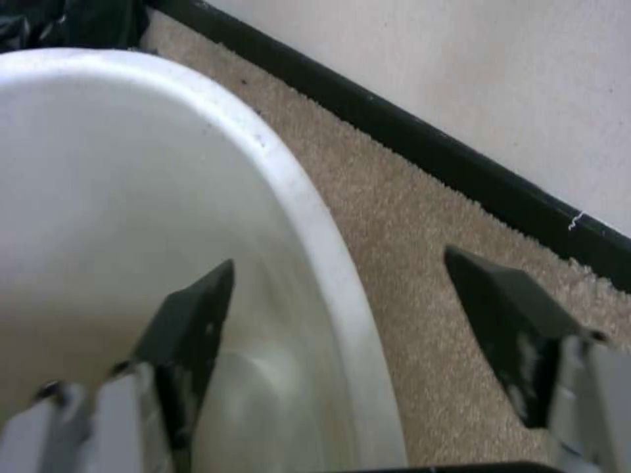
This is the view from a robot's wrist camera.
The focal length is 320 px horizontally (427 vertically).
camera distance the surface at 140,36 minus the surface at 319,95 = 0.079m.
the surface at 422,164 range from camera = 0.380m.
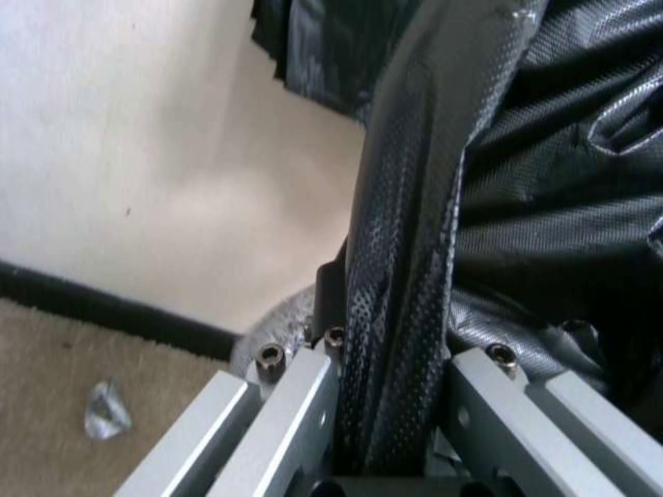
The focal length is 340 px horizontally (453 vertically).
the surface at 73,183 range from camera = 0.333m.
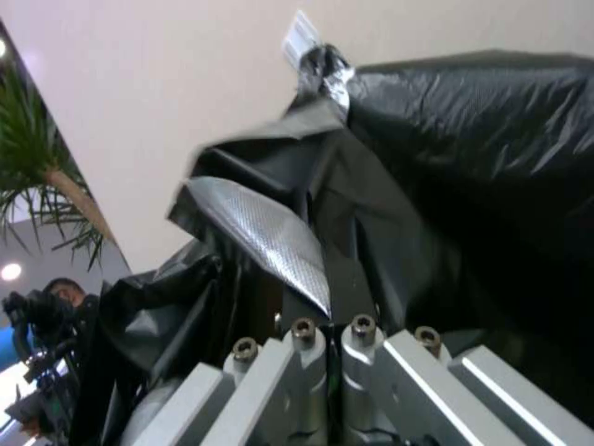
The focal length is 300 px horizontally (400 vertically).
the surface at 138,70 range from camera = 0.581m.
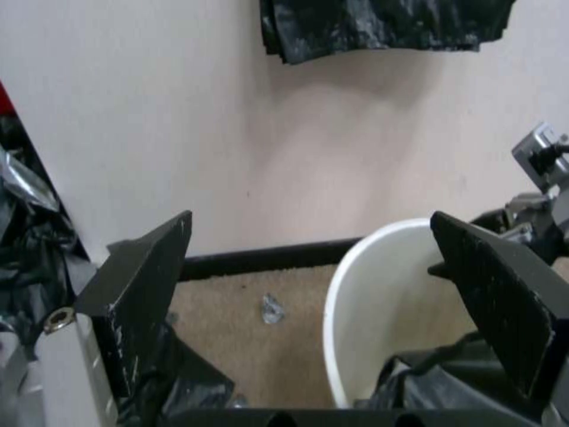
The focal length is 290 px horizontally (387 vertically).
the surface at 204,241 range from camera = 0.628m.
